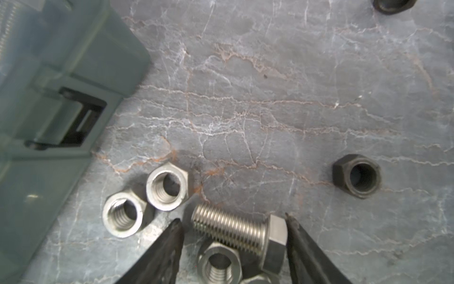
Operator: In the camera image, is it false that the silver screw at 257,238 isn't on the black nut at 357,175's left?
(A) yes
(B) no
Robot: A
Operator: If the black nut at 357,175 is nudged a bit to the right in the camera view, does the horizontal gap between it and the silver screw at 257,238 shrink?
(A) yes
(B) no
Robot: B
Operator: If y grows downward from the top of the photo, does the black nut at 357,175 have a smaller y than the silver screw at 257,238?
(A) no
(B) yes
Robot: B
